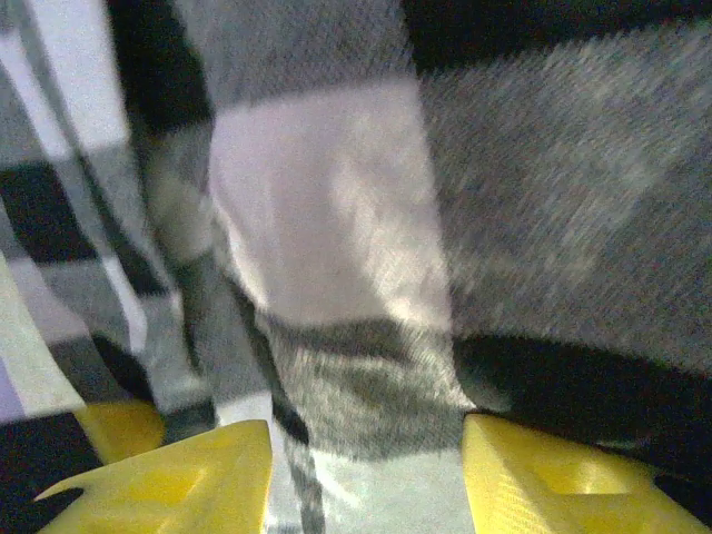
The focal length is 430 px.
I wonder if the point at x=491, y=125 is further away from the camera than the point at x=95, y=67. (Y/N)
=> N
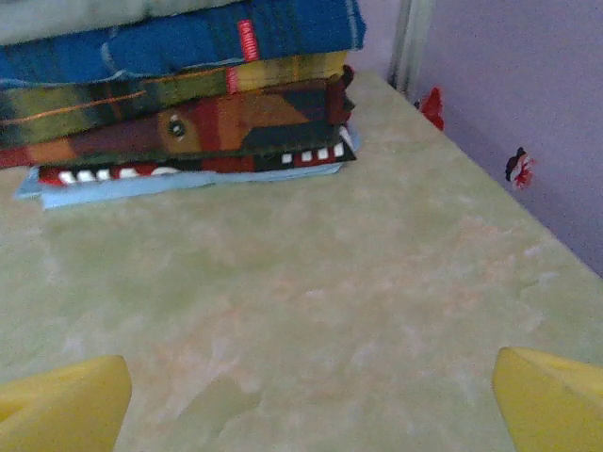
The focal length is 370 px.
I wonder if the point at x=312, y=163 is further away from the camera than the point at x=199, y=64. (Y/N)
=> Y
